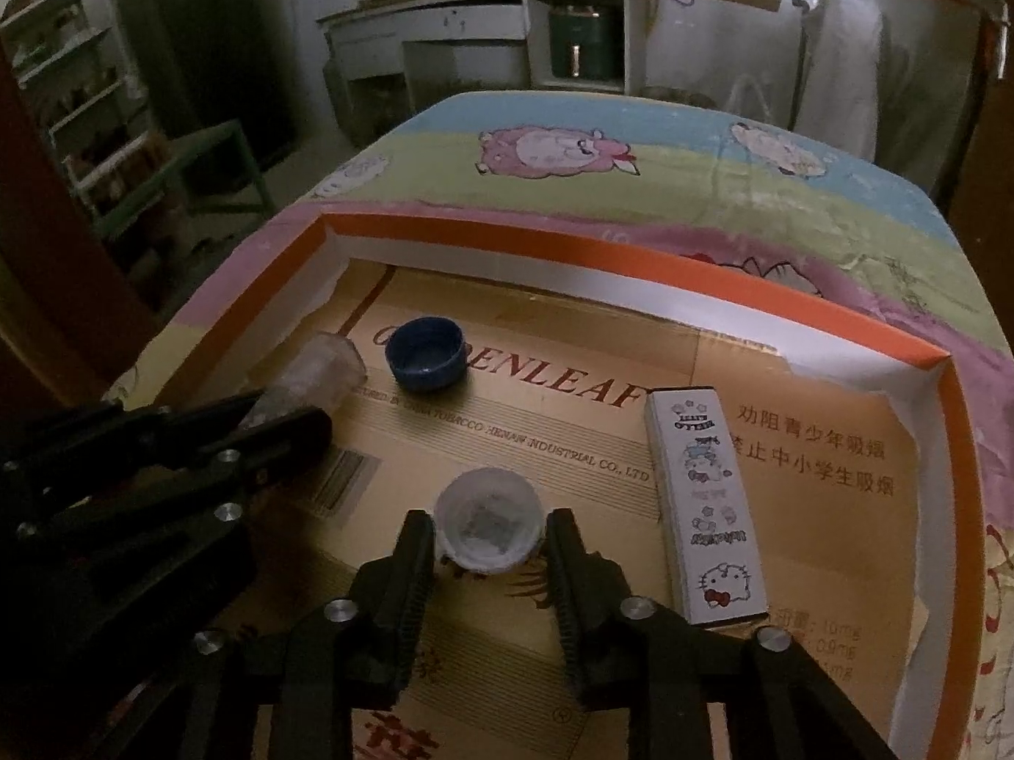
Q1. If this photo were flipped upside down, would the white cap seen at (489, 516) appear below the blue cap seen at (425, 353)?
A1. No.

Q2. Which way should the orange-rimmed tray seen at (683, 300) slide to get closer to the centre of the photo, left or right?
A2. Left.

